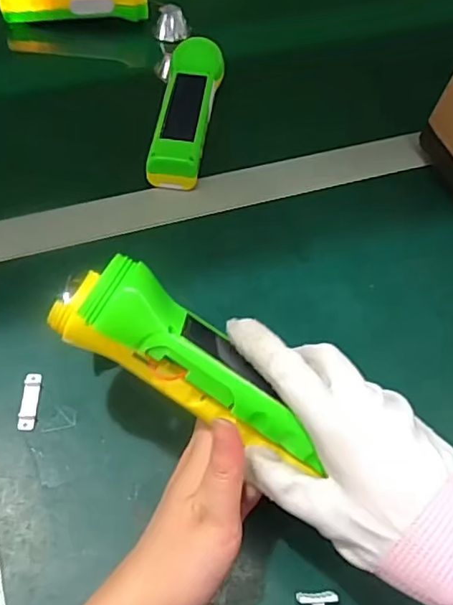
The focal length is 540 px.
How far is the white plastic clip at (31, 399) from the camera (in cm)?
33.8
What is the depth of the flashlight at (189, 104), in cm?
47.6
